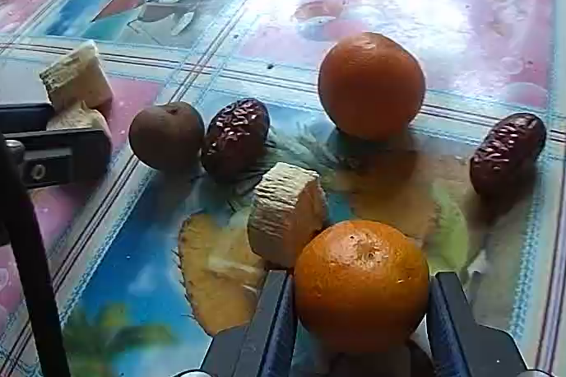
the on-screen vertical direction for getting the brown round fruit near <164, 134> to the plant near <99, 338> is down
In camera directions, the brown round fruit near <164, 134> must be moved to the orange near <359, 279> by 63 mm to the right, 35 mm down and 46 mm back.
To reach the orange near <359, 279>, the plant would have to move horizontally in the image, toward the right.
